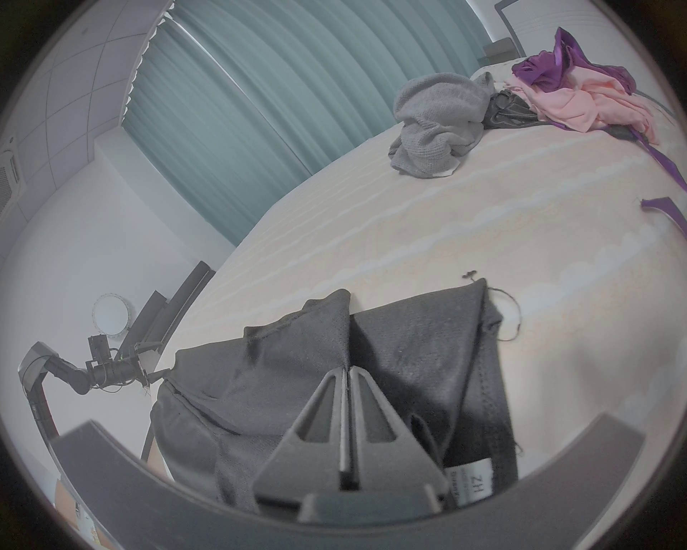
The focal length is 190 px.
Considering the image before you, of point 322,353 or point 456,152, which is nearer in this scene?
point 322,353

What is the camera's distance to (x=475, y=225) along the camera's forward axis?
123 millimetres

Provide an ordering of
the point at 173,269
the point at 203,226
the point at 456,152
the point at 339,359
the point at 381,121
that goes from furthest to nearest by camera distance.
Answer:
the point at 203,226 > the point at 173,269 > the point at 381,121 > the point at 456,152 > the point at 339,359

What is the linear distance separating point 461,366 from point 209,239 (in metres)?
2.750

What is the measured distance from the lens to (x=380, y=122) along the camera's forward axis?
105.3 centimetres

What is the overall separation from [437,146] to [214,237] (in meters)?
2.698

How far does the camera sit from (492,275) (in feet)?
0.305

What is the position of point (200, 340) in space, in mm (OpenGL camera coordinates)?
(-330, -150, -351)

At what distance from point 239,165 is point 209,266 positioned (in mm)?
1316

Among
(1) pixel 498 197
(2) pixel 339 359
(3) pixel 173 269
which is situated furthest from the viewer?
(3) pixel 173 269

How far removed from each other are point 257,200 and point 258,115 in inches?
33.14

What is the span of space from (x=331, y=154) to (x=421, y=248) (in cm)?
148.0

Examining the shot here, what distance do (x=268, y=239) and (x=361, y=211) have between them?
367 mm

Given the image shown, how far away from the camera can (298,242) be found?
0.336m

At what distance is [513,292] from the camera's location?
0.260 feet

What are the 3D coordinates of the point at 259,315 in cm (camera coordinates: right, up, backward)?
(-11.4, -5.5, -23.9)

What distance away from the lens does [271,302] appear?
0.242 m

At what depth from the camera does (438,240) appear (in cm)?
13.7

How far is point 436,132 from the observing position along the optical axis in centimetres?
17.2

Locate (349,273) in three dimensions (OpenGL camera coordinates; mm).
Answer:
(6, 2, -180)

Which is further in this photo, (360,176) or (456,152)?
(360,176)

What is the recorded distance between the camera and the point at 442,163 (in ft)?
0.604

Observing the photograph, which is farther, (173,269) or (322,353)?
(173,269)
